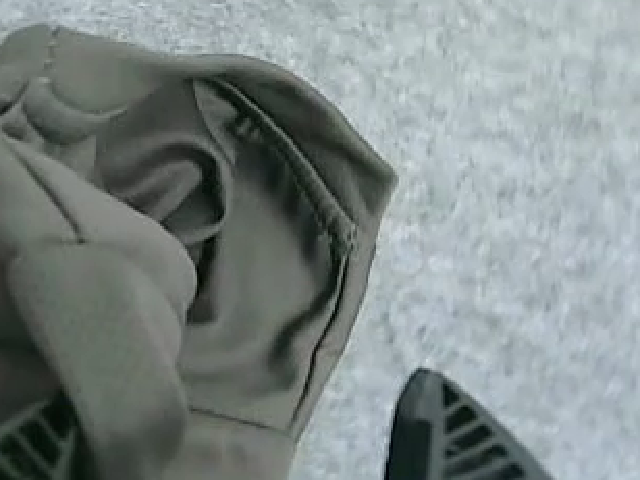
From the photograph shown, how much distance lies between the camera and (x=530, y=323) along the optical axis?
0.867 feet

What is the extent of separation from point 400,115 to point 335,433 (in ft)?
0.334

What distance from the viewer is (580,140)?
0.964 ft

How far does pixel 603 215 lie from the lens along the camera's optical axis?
283mm

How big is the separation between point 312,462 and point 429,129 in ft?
0.355

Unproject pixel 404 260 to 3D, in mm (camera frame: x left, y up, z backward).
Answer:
(-23, -6, -267)

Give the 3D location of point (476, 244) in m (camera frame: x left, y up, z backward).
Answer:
(-0.044, -0.001, -0.273)

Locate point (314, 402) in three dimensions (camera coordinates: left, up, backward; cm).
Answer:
(0.1, -4.0, -23.5)

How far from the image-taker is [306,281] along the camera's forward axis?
231 mm

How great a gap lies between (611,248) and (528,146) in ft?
0.125

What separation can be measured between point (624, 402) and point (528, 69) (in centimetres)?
10.6

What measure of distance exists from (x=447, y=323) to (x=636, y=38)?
12.1cm

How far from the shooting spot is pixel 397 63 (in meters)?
0.297

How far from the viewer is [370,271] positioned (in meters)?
0.248

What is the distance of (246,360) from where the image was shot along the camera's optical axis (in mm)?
221

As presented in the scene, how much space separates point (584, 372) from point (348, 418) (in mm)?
66

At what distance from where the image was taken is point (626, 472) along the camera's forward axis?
0.817ft

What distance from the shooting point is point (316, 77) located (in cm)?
29.1

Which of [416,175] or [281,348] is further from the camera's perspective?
[416,175]
